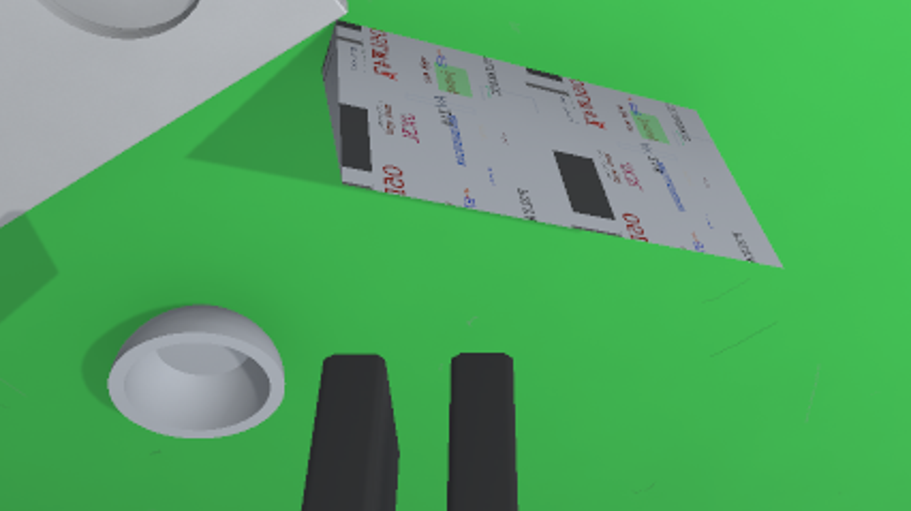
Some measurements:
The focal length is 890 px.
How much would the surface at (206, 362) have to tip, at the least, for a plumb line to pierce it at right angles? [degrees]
about 0°
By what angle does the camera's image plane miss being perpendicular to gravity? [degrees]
about 45°
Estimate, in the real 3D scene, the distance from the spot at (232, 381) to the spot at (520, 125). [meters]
about 0.157 metres
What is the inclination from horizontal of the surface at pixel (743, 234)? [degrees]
about 90°
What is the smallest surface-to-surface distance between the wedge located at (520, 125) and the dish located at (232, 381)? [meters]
about 0.092 metres
